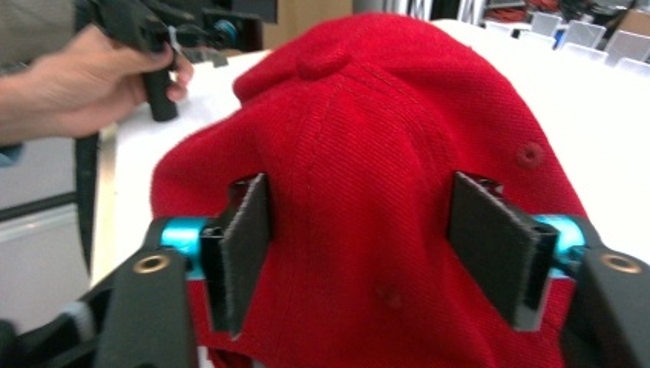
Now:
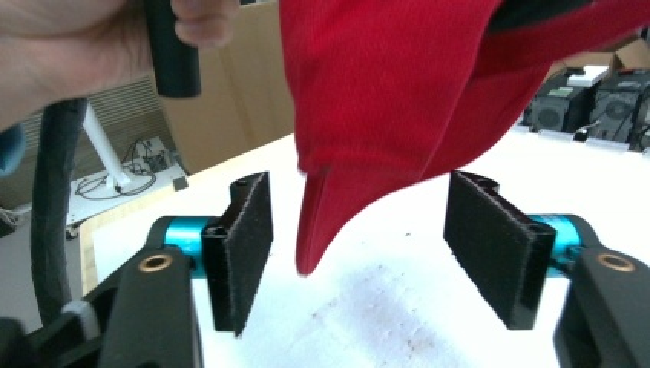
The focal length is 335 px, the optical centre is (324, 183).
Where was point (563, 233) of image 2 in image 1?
on the gripper
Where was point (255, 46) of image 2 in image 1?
out of view
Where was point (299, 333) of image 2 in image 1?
hidden
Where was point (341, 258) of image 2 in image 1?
hidden
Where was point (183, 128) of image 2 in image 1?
hidden
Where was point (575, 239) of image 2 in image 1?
on the gripper
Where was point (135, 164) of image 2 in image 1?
hidden
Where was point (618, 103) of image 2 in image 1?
out of view
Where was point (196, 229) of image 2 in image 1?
on the gripper
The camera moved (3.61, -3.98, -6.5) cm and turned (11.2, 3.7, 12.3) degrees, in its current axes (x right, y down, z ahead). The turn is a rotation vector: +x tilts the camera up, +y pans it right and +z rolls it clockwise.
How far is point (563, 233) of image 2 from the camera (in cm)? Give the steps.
Same point in image 1: it moves with the camera, so can't triangulate
Estimated depth: about 7.4 cm
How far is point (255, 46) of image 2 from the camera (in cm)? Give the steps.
Same point in image 1: out of view, so can't triangulate
Estimated depth: about 179.2 cm
